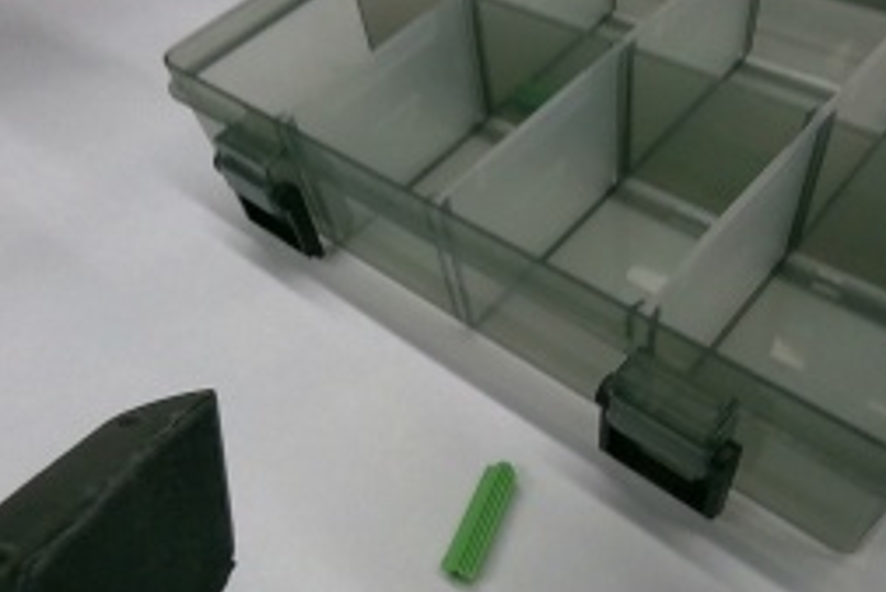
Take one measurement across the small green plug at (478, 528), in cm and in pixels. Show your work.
Real size ~ 2.6 cm
Opposite edges: (455, 581), (508, 462)
Apparent size = sqrt((508 - 455)**2 + (581 - 462)**2) = 130 px
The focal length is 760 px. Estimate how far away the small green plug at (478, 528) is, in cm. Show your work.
Depth = focal length * real size / apparent size = 760 * 2.6 / 130 = 15.2 cm
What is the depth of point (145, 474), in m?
0.07
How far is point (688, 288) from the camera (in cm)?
13.6
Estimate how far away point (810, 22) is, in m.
0.21
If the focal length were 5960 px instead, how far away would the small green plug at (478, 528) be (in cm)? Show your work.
Depth = focal length * real size / apparent size = 5960 * 2.6 / 130 = 119.2 cm
